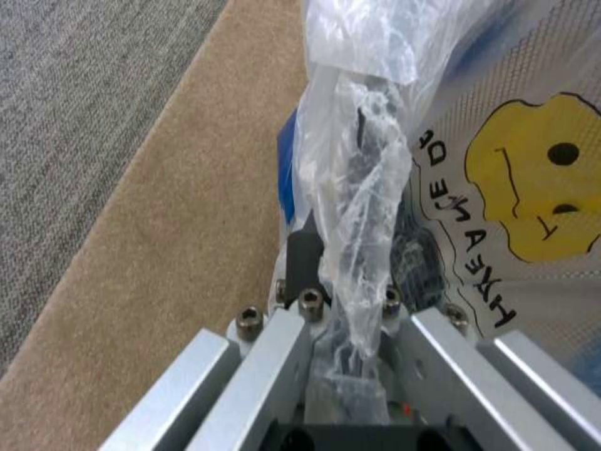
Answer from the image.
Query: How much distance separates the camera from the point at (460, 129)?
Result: 19.8 centimeters.
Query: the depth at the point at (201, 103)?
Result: 42.2 centimeters.
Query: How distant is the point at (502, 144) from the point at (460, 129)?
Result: 2.5 centimeters.
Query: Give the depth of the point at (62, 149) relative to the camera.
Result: 37.0 centimeters.
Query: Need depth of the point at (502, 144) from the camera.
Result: 19.0 centimeters.
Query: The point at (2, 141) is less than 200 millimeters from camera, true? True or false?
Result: False.
